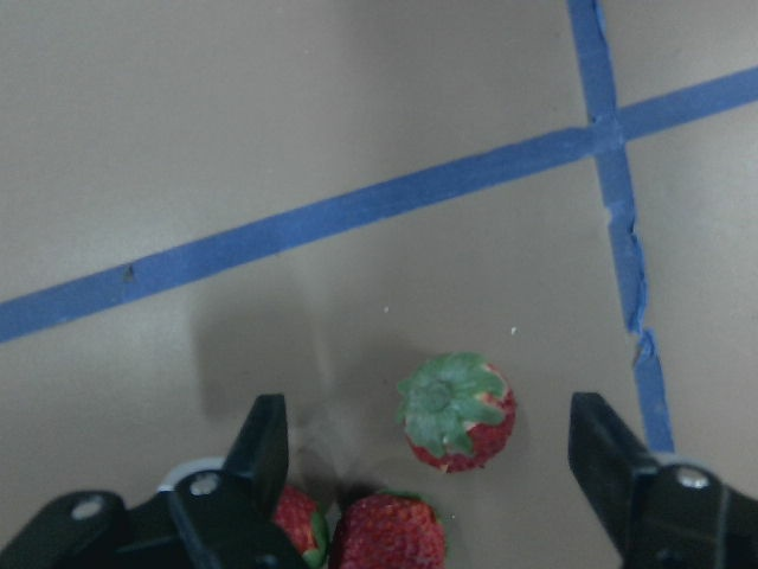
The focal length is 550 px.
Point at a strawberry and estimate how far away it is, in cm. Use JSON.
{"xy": [456, 414], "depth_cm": 14.1}
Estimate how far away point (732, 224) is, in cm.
17.4
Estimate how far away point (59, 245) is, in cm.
14.1
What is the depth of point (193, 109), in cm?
14.0
